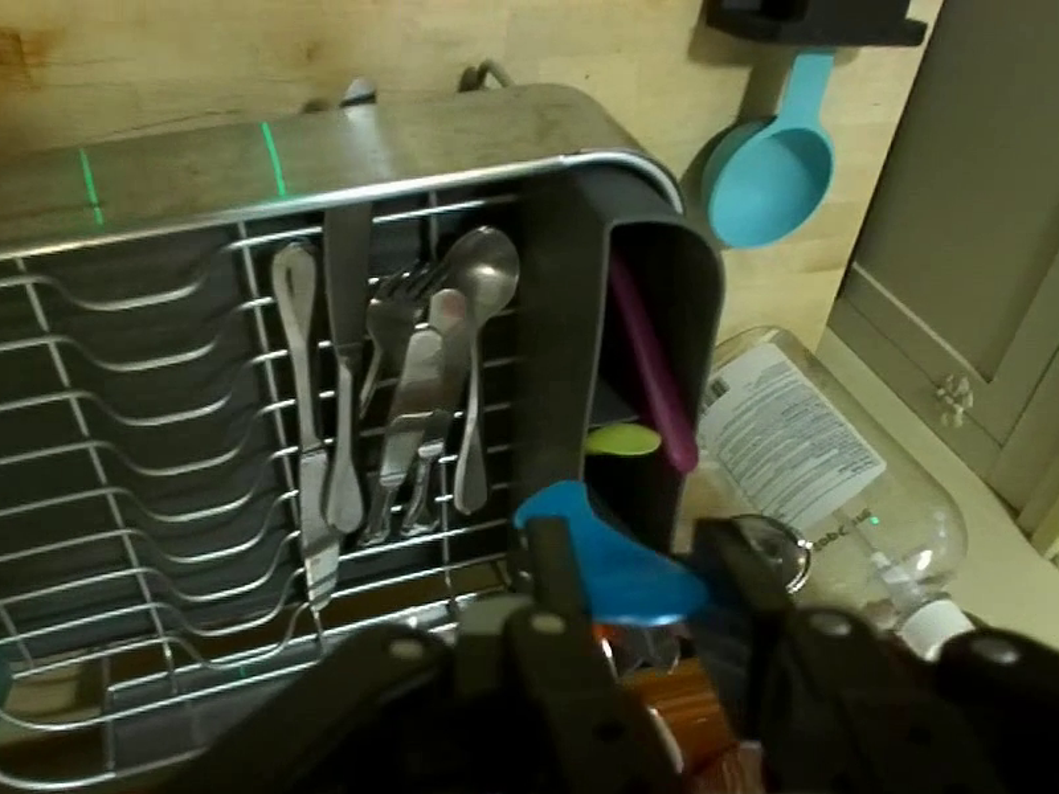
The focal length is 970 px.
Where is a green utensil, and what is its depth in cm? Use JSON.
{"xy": [622, 438], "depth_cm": 41.9}
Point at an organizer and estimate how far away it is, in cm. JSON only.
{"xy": [4, 365], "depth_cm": 42.8}
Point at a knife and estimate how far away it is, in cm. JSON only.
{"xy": [346, 233], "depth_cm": 42.4}
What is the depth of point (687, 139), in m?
0.510
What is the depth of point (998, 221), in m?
0.949
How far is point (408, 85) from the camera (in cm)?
44.6
